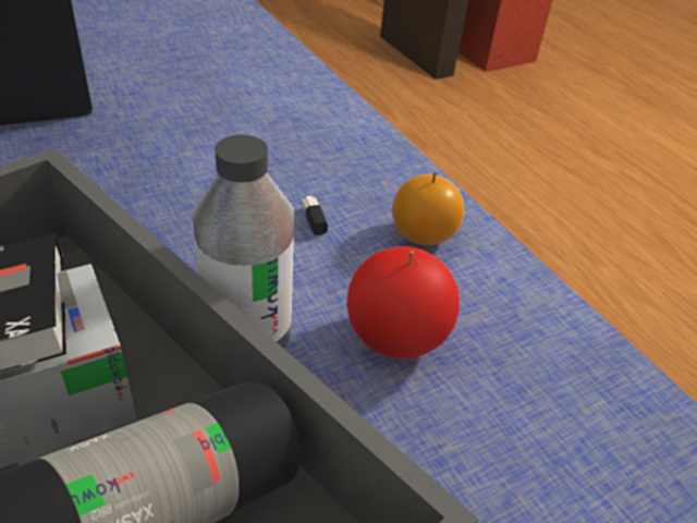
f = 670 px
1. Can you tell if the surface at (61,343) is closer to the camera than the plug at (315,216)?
yes
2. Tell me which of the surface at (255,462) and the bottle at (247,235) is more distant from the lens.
the bottle at (247,235)
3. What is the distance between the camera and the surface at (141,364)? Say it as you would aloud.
eighteen inches
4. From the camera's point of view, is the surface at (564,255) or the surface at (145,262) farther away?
the surface at (564,255)
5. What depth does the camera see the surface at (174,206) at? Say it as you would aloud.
twenty-three inches
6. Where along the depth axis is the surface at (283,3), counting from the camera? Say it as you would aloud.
one hundred three inches
